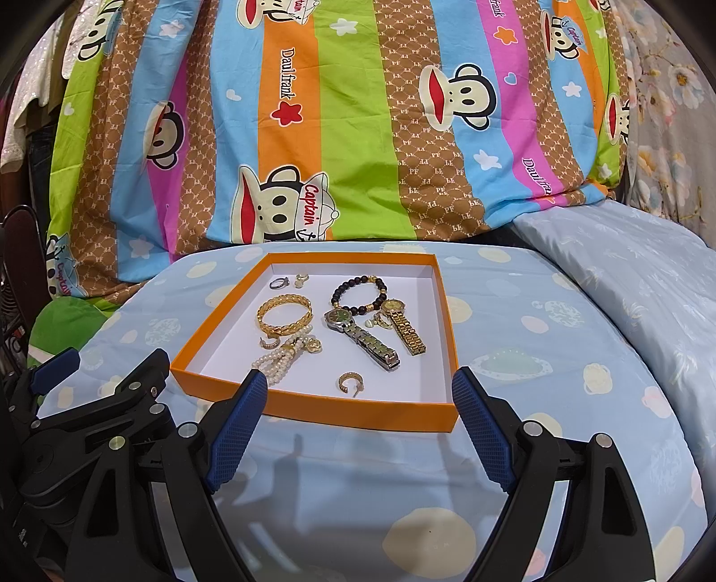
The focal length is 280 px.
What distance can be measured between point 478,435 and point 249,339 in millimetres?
219

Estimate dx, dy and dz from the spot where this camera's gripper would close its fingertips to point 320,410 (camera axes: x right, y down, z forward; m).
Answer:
(-0.025, 0.030, 0.030)

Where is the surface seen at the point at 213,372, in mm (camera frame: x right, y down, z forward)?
(-125, 61, 209)

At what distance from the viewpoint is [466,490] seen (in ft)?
0.399

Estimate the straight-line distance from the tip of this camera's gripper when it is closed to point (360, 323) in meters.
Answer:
0.131

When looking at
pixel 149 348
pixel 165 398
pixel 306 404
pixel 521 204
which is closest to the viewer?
pixel 306 404

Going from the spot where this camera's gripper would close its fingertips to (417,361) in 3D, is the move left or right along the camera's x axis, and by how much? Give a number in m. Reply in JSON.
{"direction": "right", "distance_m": 0.045}

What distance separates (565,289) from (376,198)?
371 millimetres

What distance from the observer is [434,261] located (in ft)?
0.984

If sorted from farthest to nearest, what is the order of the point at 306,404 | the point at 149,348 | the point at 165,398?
the point at 149,348
the point at 165,398
the point at 306,404

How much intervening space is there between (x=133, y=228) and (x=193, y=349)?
19.58 inches

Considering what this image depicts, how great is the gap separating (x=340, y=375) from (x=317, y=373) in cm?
1.8

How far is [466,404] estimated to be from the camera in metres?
0.091

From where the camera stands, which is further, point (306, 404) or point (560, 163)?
point (560, 163)

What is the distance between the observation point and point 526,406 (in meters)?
0.163

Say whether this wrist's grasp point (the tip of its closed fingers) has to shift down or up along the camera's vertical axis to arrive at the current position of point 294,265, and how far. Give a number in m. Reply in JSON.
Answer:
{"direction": "up", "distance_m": 0.082}

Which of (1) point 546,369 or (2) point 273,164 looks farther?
(2) point 273,164

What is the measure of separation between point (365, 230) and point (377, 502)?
0.443 meters

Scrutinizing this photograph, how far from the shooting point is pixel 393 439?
15.7 cm

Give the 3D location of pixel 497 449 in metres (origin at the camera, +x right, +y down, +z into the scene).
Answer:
(0.039, 0.042, 0.064)

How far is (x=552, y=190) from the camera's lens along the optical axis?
469mm

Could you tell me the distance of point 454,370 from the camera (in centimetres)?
16.9

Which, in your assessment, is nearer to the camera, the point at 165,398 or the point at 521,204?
the point at 165,398

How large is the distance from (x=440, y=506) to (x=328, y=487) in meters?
0.064

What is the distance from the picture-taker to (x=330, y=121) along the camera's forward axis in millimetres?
489

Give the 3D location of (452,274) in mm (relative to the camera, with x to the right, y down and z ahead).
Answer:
(115, -34, 330)

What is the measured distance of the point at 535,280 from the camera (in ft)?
1.017
